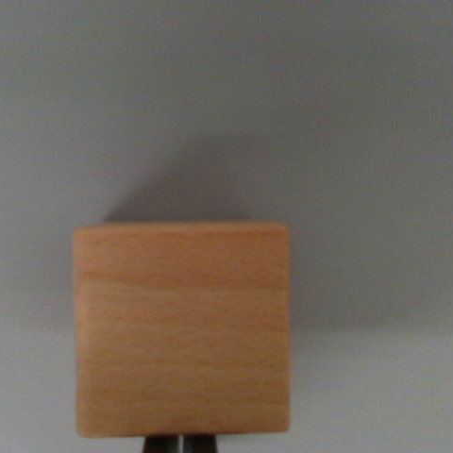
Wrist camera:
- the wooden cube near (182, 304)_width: 4.3 cm
